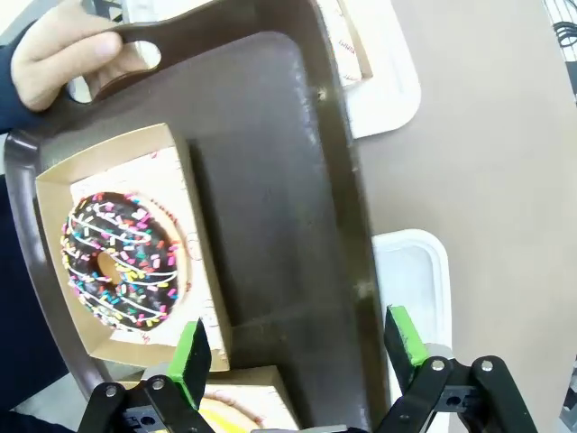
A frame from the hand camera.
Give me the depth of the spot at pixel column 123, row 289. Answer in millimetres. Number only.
175
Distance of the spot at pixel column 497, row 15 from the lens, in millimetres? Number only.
294
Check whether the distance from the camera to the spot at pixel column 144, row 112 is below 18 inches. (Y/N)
Y
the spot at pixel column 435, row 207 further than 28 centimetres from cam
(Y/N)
Y
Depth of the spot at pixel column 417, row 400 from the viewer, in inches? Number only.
3.0
